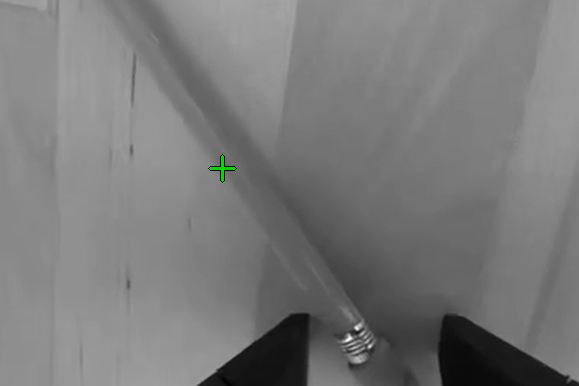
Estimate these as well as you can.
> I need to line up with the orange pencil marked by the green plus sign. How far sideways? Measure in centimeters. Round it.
Just about 3 centimeters to the left.
